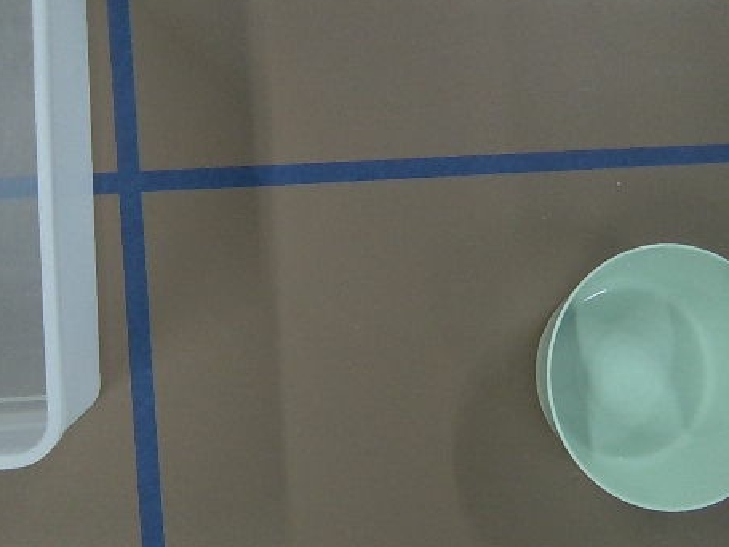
Operator: What's the range from the camera to the bowl at column 667, row 376?
Robot: 37.2cm.
Operator: From the camera, how far is point column 147, row 447?
Robot: 33.8cm.
Operator: I'd like to know the distance between the bowl at column 667, row 376 and point column 69, row 499.
Robot: 29.2cm.
Operator: Compute the depth of point column 520, row 56 in camera coordinates.
Robot: 37.9cm.
Operator: Please identify which of point column 669, row 98 and point column 69, row 499 is nearest the camera.
Robot: Point column 69, row 499.
Operator: Tell me the distance from the viewpoint to point column 330, row 523.
Robot: 34.5cm.
Operator: How far back from the lens is point column 536, row 216?
Robot: 37.3cm.
